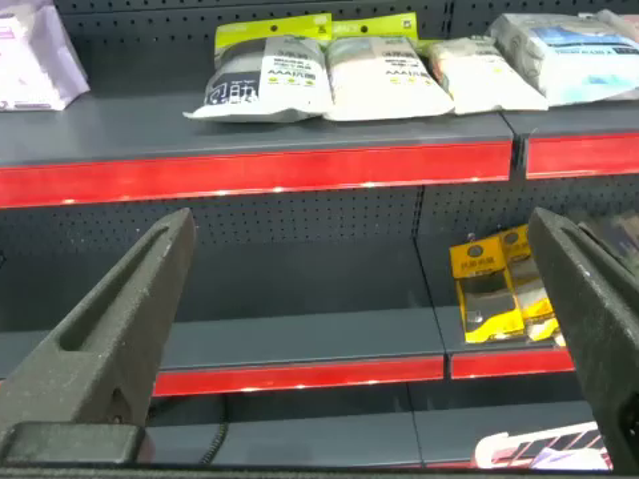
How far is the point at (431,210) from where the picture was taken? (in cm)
It's about 88.1 centimeters away.
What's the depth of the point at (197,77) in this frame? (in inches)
Approximately 23.0 inches.
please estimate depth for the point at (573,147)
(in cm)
About 43.0 centimeters from the camera.
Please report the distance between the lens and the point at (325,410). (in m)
It's 1.034 meters away.
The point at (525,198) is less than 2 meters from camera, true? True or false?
True
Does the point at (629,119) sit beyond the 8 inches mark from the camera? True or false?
True
